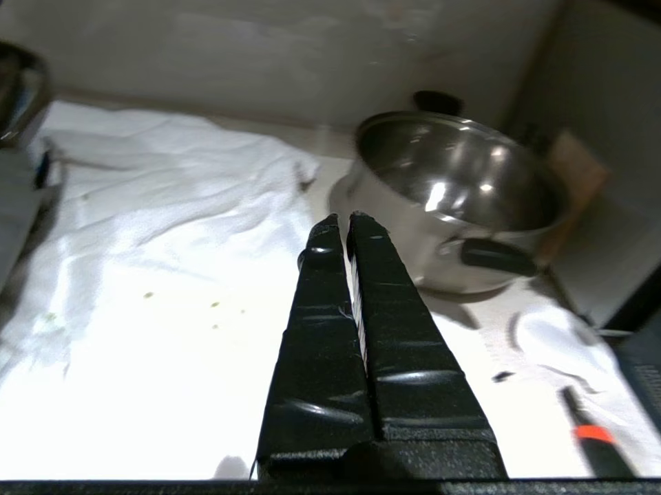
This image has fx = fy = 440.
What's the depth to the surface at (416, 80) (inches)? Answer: I'd say 26in.
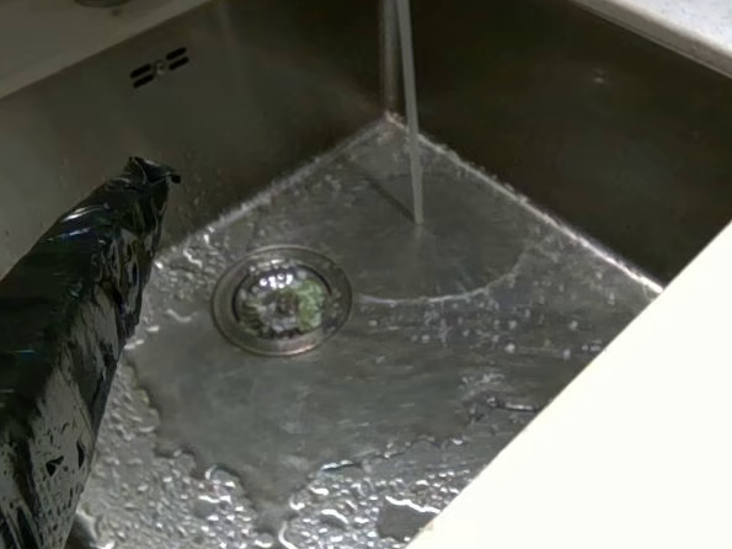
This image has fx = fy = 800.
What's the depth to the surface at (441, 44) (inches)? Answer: I'd say 28in.
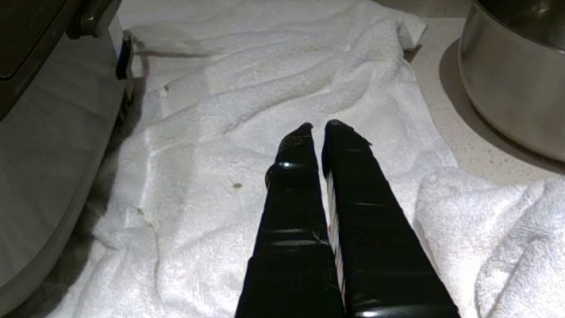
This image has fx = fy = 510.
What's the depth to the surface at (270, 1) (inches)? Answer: I'd say 24in.
